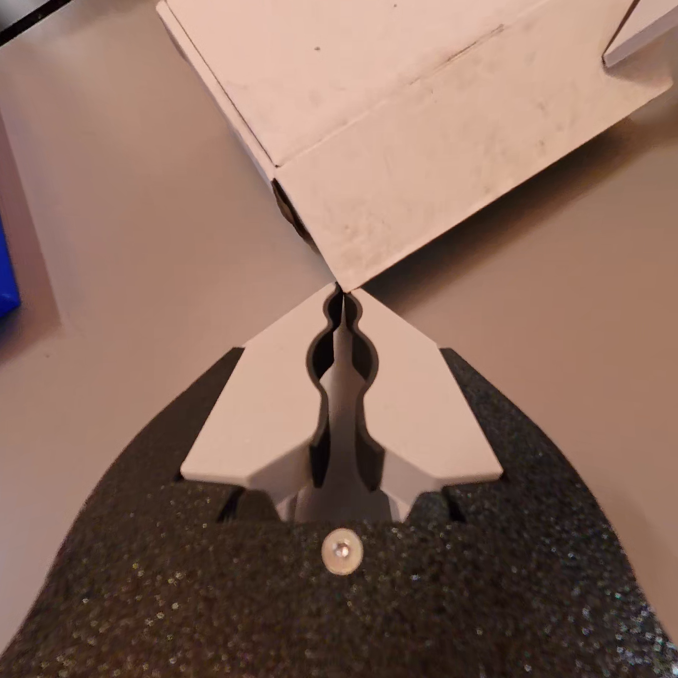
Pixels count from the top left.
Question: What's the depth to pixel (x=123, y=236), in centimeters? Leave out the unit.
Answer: 20

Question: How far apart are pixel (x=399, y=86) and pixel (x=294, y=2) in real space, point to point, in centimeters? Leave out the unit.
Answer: 6

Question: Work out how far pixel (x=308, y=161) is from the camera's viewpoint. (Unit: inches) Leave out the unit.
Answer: 5

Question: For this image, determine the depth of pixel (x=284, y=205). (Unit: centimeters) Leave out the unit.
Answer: 13

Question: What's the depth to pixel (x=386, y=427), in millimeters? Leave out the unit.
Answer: 75

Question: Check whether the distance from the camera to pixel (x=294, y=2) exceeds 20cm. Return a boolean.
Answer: False

